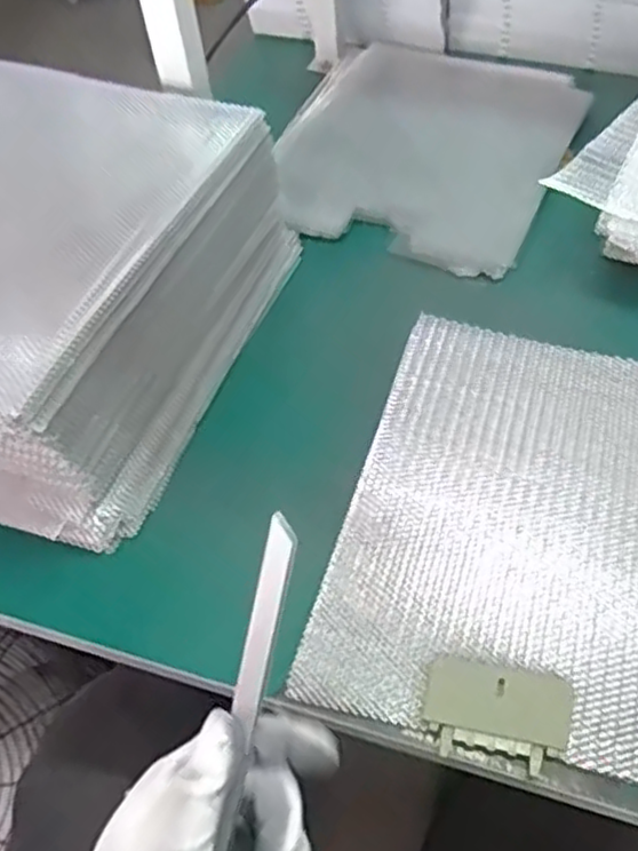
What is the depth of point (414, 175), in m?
0.81
